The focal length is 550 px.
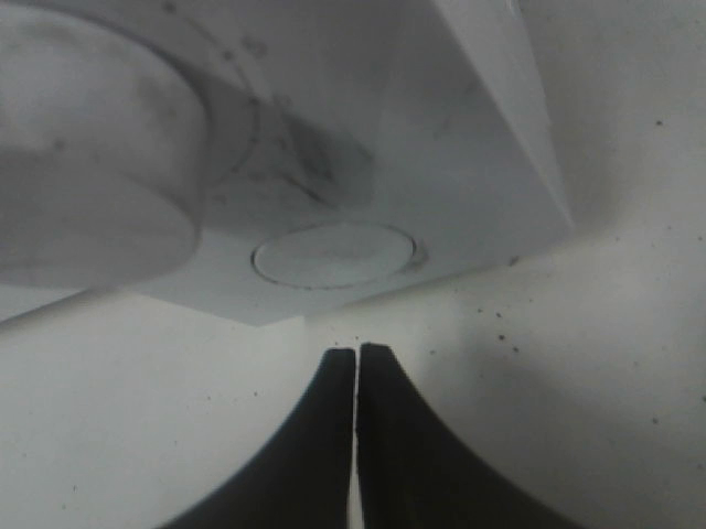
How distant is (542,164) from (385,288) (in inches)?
2.09

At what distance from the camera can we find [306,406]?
9.0 centimetres

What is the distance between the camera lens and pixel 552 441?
0.421 feet

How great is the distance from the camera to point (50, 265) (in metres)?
0.070

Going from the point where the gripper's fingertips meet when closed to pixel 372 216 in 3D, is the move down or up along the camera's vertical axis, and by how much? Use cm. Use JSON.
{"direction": "up", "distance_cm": 3.6}

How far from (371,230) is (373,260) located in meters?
0.015

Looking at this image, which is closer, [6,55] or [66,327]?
[6,55]

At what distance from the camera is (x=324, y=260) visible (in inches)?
4.63

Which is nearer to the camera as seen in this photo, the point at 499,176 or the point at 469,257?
the point at 499,176

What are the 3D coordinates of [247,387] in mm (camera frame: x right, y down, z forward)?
(-34, 47, 180)

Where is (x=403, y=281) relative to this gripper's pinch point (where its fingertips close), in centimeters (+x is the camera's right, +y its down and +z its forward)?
(1.2, -2.2, 1.5)

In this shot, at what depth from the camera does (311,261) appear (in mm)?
118

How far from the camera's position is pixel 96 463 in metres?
0.204

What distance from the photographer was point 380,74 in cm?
6.8

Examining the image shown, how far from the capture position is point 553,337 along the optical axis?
0.446 ft

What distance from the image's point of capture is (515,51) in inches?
4.38

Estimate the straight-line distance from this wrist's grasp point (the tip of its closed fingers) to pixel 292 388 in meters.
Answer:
0.055

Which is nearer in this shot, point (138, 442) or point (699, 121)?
point (699, 121)

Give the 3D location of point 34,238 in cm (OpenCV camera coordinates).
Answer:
(-3.6, -0.1, 6.3)

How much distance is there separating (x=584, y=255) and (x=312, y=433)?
0.291ft

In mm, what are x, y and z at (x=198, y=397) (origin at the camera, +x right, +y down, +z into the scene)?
(-53, 52, 189)

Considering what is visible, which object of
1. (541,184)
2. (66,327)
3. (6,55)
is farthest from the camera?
(66,327)

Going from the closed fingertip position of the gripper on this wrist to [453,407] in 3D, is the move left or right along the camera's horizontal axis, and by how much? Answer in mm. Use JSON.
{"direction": "right", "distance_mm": 26}

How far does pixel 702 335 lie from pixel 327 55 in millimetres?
105

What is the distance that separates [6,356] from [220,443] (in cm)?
14.3

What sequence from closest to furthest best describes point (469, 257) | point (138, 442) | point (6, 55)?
point (6, 55)
point (469, 257)
point (138, 442)

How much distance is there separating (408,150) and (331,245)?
3.3 cm
